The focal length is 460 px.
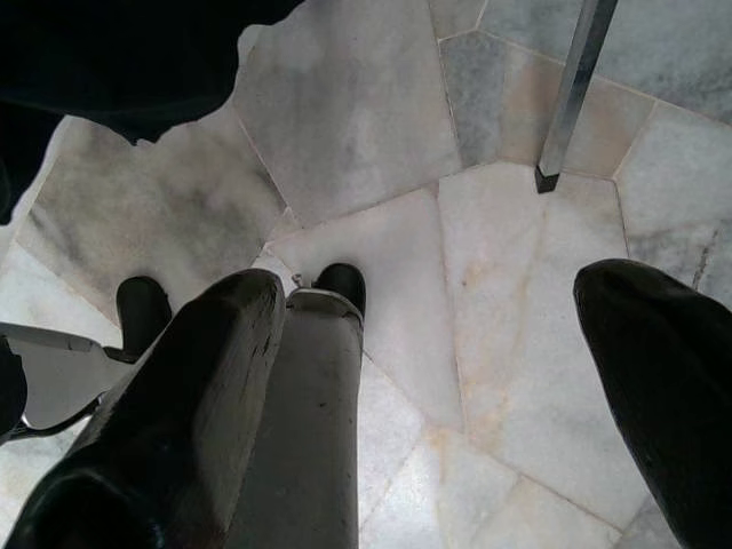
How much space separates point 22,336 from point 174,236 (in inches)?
10.62

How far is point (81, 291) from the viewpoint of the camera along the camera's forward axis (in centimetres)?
62.5

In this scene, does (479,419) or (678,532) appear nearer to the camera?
(678,532)

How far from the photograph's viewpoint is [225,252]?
61.2 cm

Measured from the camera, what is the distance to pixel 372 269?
0.61 m

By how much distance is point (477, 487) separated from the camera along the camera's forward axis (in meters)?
0.63

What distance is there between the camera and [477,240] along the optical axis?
0.60 m

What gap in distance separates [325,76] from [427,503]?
590 mm

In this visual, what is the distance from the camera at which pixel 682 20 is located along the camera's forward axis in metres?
0.56

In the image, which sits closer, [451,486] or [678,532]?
[678,532]

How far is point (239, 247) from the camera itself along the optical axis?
24.03 inches

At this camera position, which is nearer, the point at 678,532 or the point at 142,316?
the point at 678,532

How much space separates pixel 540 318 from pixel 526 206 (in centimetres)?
14.7

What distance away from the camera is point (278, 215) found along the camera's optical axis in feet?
1.98

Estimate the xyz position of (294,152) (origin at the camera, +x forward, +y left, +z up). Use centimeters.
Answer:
(59.6, 9.2, 14.5)

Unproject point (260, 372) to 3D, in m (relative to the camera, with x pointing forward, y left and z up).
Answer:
(0.083, 0.019, -0.019)

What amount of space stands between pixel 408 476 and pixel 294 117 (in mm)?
505

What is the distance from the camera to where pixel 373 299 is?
61.0 centimetres

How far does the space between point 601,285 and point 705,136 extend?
0.63m

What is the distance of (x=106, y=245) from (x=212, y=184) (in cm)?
16.6

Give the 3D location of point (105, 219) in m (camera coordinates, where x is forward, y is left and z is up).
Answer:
(0.612, 0.345, 0.061)
